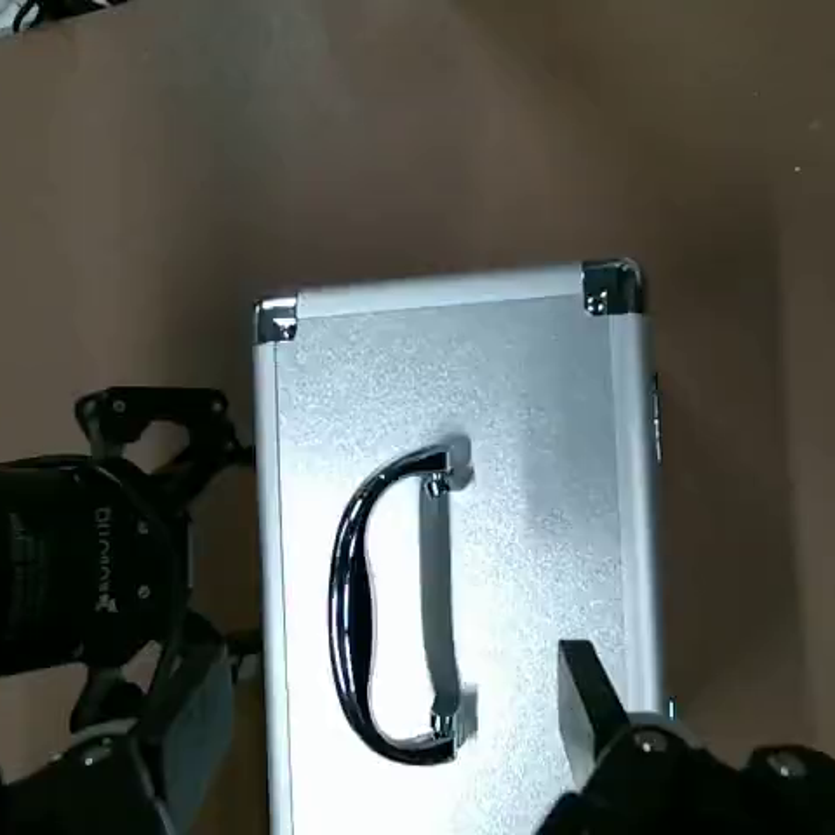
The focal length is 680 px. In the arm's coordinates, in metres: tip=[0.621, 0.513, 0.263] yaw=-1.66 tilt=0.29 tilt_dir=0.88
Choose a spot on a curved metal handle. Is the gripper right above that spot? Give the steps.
Curved metal handle: pixel (439, 465)
Going straight down, the gripper lands at: (477, 578)
Offset right in the image ≈ -0.012 m
Offset up in the image ≈ 0.042 m
Image right, in the arm's axes = (cos(yaw), sin(yaw)) = (cos(-1.66), sin(-1.66)) = (-0.089, -0.996)
Image up, in the arm's axes = (-sin(yaw), cos(yaw)) = (0.996, -0.089)
Move = offset right × image right + offset up × image up = -0.012 × (-0.089, -0.996) + 0.042 × (0.996, -0.089) = (0.043, 0.008) m
Goal = tip + move = (0.621, 0.513) + (0.043, 0.008) = (0.664, 0.521) m
Distance to move = √(0.043² + 0.008²) = 0.044 m
Lined up (within 0.02 m)? 0.044 ≥ 0.02, so no
